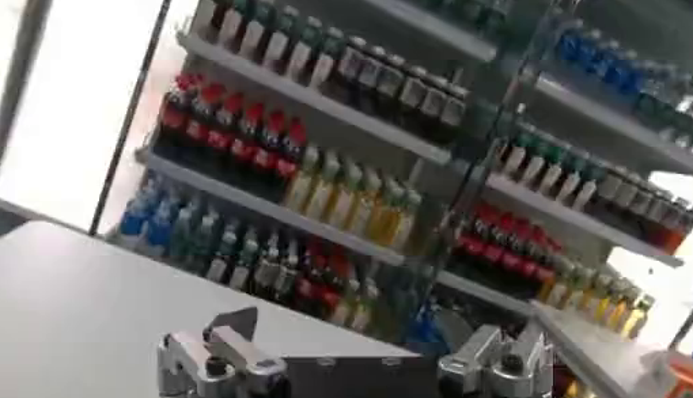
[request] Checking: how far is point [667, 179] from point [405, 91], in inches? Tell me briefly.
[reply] Point [667, 179] and point [405, 91] are 52.6 inches apart.
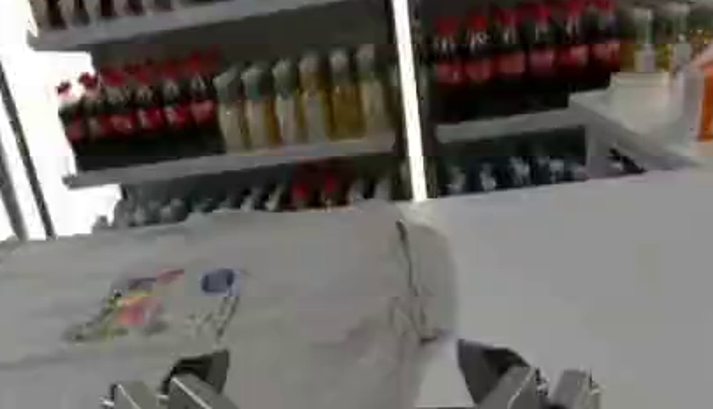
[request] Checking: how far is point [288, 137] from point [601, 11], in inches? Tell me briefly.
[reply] Point [288, 137] and point [601, 11] are 30.4 inches apart.
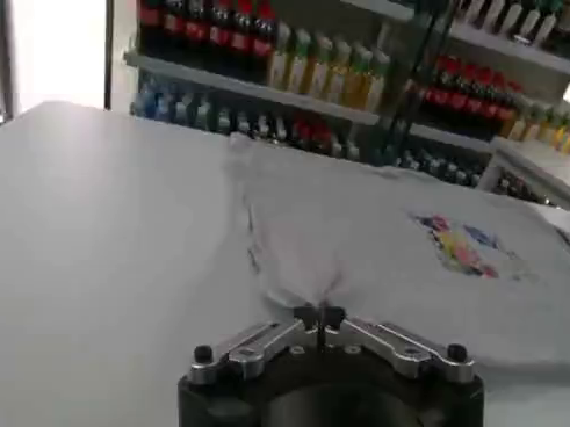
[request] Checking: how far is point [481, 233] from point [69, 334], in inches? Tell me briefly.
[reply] Point [481, 233] and point [69, 334] are 21.3 inches apart.
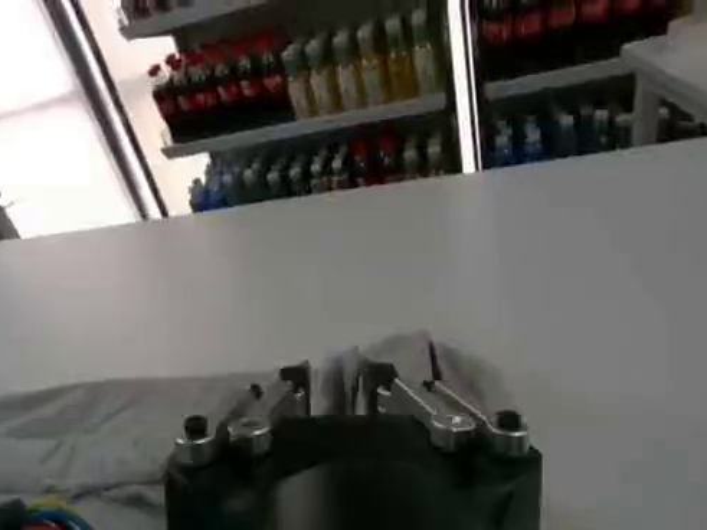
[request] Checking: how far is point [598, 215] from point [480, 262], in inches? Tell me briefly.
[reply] Point [598, 215] and point [480, 262] are 5.4 inches apart.
